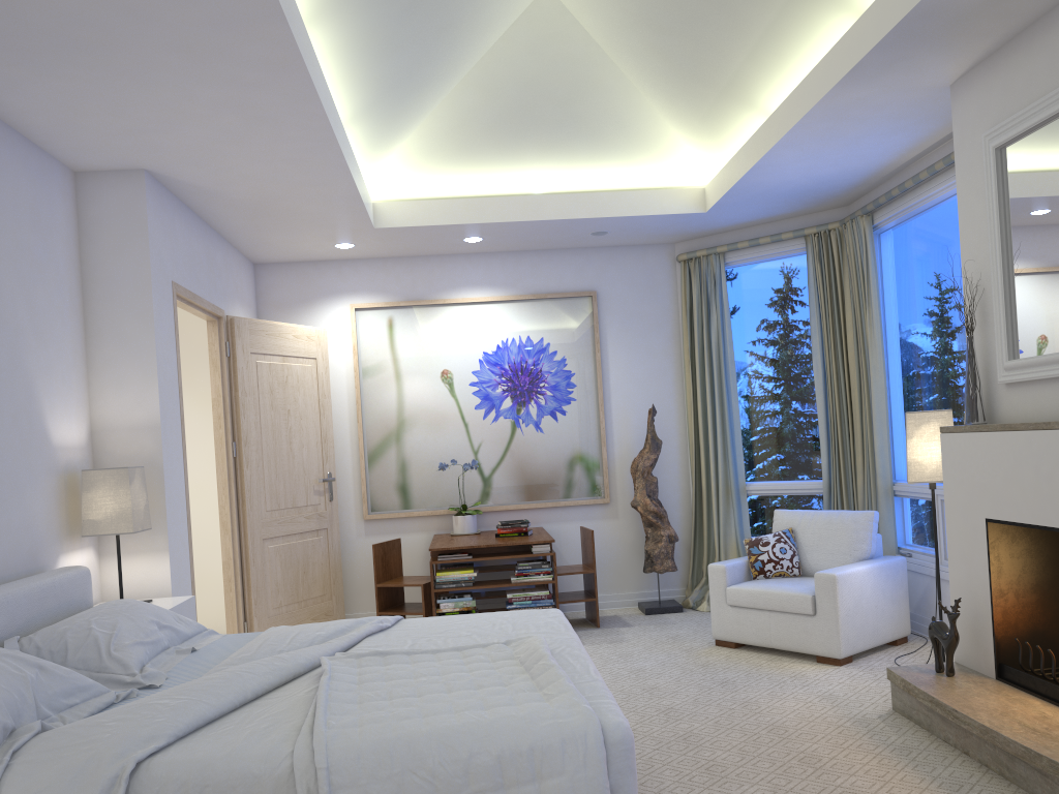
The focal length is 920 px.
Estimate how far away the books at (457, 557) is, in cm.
543.8
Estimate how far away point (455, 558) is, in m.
5.431
